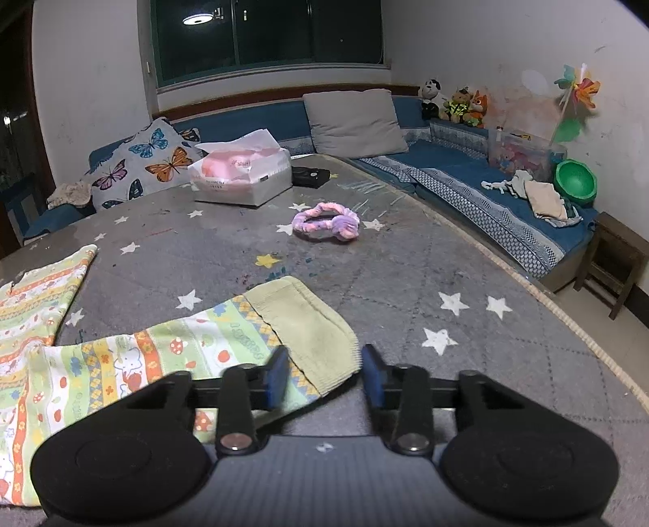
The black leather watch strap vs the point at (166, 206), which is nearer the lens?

Can't see any black leather watch strap

is there a tissue box here

Yes

Tell me which of the point at (165, 457) and the point at (375, 163) sits nearer to the lens.

The point at (165, 457)

Which is at less depth: the point at (388, 97) or the blue sofa at (467, 170)?

The blue sofa at (467, 170)

Does this frame include the pink-purple headband?

Yes

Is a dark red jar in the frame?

No

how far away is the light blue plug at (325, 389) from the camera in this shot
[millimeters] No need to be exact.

Not in the image

Find the ribbed green-beige cuff and give the pixel.

(312, 324)

i need the depth for the point at (551, 102)
[millimeters] No need to be exact.

1082 mm

